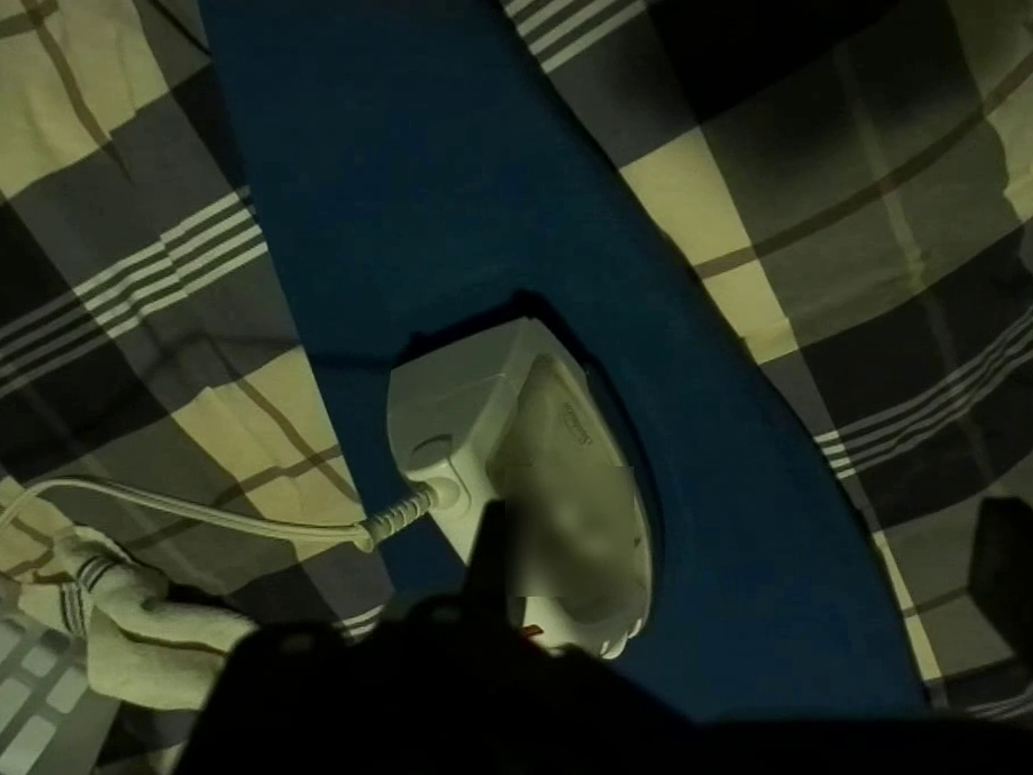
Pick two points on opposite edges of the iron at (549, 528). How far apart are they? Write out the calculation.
True size ~ 21.0 cm
Opposite edges: (449, 343), (617, 655)
Size in pixels = sqrt((617 - 449)**2 + (655 - 343)**2) = 354 px
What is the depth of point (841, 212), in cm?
45.7
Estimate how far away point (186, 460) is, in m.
0.592
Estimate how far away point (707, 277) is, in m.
0.483
